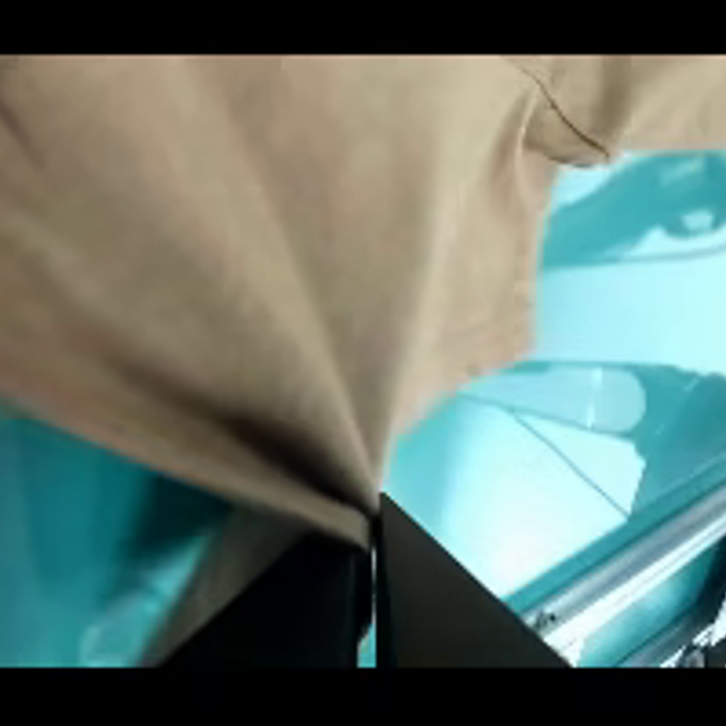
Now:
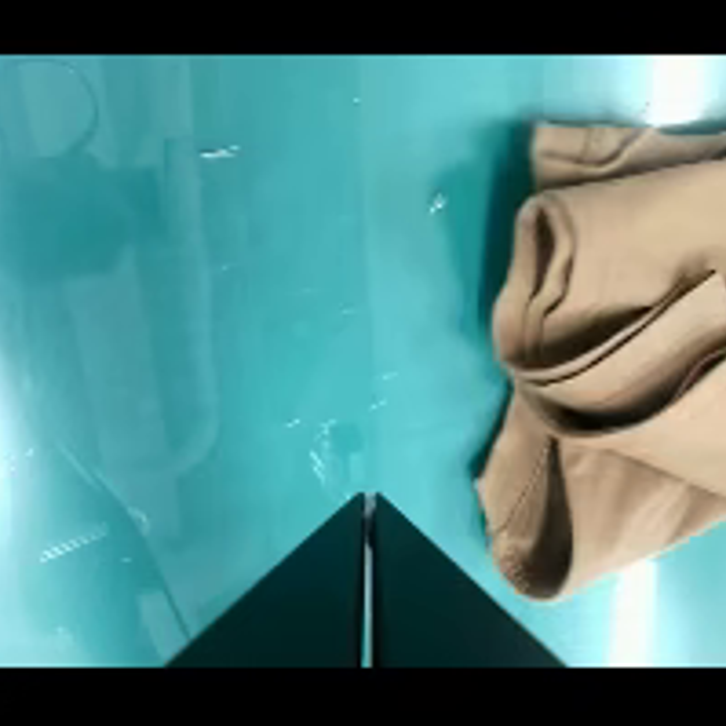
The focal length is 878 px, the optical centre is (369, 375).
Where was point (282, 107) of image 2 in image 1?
out of view
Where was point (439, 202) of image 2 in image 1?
out of view
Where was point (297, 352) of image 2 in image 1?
out of view
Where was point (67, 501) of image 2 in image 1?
out of view
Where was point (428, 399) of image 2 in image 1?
out of view
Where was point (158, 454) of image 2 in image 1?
out of view
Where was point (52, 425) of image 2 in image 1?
out of view
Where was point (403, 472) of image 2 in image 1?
out of view
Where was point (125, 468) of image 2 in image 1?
out of view
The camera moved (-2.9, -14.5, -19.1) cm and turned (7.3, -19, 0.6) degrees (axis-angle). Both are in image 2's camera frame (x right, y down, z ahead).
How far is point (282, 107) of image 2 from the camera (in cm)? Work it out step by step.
Match in image 1: out of view, so can't triangulate
Estimated depth ≈ 27.9 cm
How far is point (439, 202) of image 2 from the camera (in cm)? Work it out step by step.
Match in image 1: out of view, so can't triangulate
Estimated depth ≈ 30.8 cm
